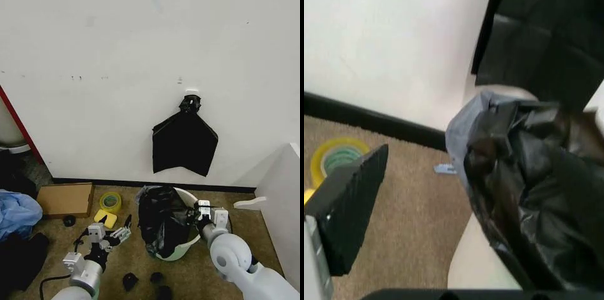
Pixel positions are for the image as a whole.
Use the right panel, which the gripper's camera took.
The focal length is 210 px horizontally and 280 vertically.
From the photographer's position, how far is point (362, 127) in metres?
0.553

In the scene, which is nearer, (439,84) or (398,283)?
(398,283)

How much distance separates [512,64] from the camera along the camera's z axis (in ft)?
1.562

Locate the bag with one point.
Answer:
(549,209)

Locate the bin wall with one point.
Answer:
[475,269]

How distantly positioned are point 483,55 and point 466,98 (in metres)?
0.111

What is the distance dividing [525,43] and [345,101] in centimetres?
43.3

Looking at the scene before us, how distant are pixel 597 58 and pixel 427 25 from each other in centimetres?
37.3

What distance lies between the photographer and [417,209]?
1.623 ft

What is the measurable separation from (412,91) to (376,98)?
90 millimetres

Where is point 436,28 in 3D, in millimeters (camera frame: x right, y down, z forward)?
(-36, -193, 443)

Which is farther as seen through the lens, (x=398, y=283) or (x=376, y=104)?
(x=376, y=104)

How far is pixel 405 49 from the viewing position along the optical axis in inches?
18.06

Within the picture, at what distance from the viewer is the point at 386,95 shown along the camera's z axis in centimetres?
51.5

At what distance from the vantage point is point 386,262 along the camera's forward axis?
405 millimetres

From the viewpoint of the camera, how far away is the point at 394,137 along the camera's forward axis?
0.581 meters

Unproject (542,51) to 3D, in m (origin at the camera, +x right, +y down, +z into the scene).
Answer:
(0.198, -0.165, 0.469)

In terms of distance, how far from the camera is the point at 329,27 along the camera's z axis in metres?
0.416
